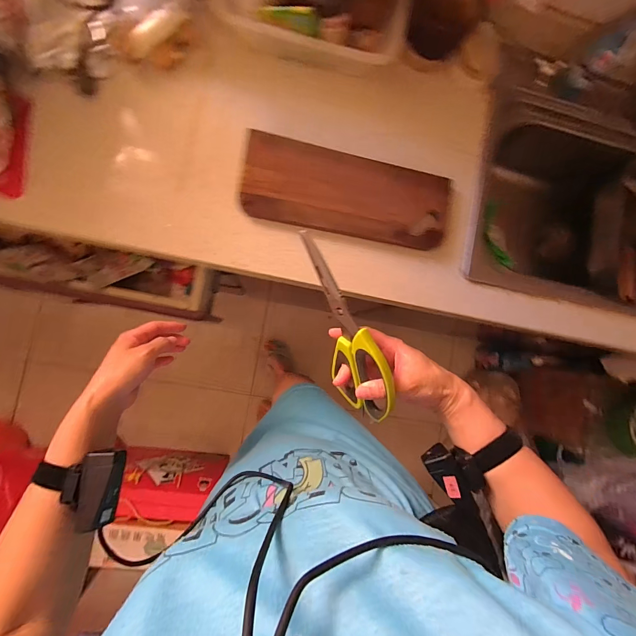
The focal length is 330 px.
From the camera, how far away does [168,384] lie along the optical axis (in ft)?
4.064

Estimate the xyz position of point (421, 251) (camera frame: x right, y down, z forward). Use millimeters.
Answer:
(175, -112, 561)

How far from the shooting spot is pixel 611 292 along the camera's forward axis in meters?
0.626

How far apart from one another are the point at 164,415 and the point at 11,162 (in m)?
0.961

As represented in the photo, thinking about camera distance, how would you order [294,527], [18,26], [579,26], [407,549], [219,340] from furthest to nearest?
[219,340] → [579,26] → [18,26] → [294,527] → [407,549]

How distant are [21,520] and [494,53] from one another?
0.892 metres

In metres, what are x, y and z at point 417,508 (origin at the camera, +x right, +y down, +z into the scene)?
(0.120, 0.232, 0.406)

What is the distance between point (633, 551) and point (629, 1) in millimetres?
1256

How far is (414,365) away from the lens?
14.04 inches

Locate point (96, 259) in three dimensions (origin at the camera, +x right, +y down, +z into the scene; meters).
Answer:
(-0.442, -0.117, 0.665)

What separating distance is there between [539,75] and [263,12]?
47.1 cm

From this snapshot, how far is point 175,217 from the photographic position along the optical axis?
1.740ft

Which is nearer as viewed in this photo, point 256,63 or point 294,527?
point 294,527

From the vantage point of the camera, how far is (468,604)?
17.4 centimetres

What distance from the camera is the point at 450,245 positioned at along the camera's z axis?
570mm

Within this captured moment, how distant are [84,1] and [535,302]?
85.0 centimetres

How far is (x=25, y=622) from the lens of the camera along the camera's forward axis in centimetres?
27.7

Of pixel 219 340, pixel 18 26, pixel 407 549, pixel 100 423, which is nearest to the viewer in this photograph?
pixel 407 549

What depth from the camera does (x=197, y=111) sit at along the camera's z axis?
526 millimetres

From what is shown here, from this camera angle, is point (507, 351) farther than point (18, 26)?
Yes

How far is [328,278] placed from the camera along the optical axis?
0.338 m

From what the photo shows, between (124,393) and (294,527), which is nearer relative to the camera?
(294,527)

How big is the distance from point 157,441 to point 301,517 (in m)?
1.162
